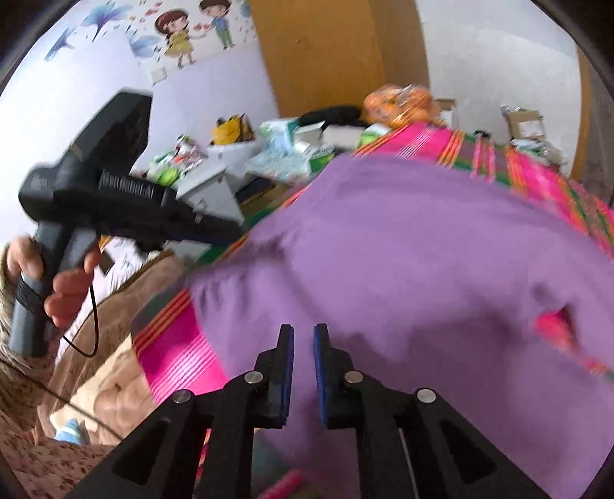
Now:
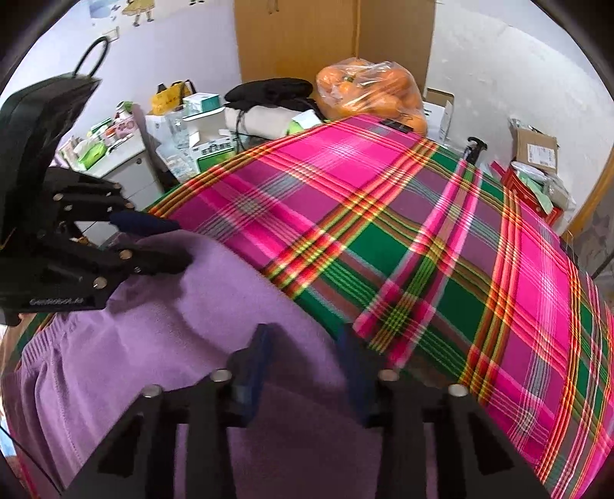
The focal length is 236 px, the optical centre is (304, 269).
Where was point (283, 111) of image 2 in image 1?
[352, 128]
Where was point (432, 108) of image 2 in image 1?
[445, 113]
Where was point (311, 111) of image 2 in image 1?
[376, 126]
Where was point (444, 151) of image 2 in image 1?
[467, 134]
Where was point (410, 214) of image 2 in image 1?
[466, 157]
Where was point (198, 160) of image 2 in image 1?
[310, 161]
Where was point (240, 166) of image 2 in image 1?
[378, 145]
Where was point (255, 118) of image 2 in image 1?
[333, 133]
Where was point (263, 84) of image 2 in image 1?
[330, 110]
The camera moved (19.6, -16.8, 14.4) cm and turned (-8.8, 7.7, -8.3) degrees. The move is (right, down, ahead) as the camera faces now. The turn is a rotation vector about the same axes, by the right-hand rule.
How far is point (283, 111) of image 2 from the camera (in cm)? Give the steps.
In image 1: (352, 128)
Lens distortion: too large to triangulate
Depth by eye ≈ 48.4 cm
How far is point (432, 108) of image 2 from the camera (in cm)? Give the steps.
In image 1: (445, 113)
Lens distortion: too large to triangulate
Depth by eye ≈ 75.6 cm
